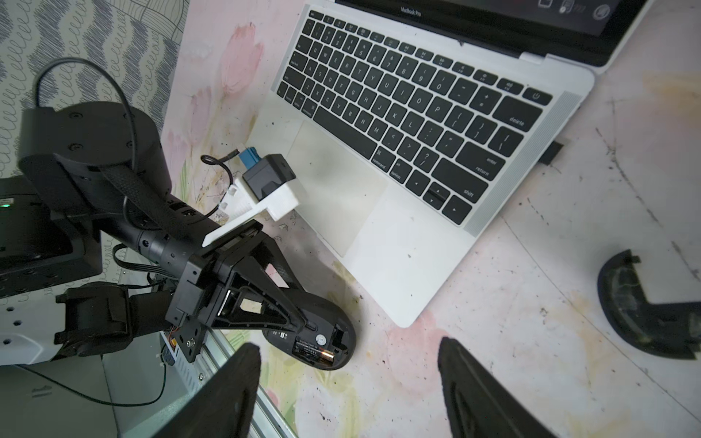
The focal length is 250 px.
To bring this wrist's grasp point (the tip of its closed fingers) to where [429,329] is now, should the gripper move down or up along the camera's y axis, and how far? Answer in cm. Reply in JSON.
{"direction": "down", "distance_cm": 4.0}

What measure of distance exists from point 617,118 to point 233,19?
1.660 ft

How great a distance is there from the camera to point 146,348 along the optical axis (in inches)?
19.96

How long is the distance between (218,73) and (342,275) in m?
0.399

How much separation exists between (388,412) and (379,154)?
219 mm

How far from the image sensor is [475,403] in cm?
6.9

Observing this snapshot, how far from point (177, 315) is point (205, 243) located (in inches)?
2.21

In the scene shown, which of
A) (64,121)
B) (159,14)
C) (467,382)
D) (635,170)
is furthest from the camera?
(159,14)

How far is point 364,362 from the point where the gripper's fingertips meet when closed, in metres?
0.165

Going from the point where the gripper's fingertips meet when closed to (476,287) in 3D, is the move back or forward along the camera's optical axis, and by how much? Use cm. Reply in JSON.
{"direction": "forward", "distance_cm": 9.2}

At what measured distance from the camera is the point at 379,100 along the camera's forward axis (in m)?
0.235

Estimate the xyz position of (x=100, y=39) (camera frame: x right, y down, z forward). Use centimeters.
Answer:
(-47.2, -31.1, 46.7)

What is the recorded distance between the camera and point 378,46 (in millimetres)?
238

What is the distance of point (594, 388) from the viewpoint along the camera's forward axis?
0.149 metres

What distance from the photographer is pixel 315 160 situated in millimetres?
276

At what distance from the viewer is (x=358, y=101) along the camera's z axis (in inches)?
9.80

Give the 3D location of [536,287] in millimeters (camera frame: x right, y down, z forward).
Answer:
(130, 47, 168)

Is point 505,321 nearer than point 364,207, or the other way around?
point 505,321

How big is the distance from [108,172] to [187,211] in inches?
3.16

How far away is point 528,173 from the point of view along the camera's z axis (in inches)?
6.86

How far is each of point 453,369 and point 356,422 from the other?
210 millimetres

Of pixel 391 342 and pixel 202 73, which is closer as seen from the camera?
pixel 391 342

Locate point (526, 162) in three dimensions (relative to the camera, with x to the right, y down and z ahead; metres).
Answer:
(0.123, -0.032, 0.167)

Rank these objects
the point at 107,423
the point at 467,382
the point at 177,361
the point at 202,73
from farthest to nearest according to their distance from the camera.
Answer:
the point at 107,423, the point at 202,73, the point at 177,361, the point at 467,382

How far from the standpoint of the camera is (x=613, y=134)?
15.1 cm

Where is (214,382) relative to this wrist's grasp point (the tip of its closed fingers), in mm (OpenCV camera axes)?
(-39, -4, -23)

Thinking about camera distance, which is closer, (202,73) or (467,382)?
(467,382)
